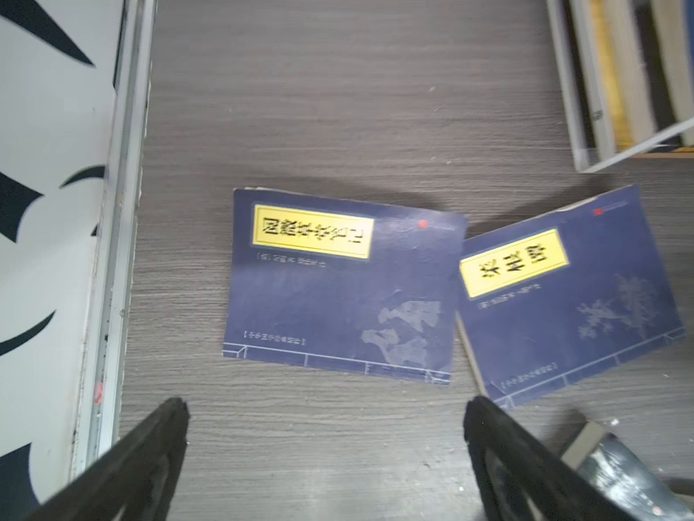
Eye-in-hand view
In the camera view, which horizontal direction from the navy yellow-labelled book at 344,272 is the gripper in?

Left

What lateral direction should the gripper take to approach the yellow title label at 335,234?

Right

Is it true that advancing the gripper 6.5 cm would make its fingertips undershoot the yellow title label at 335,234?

Yes

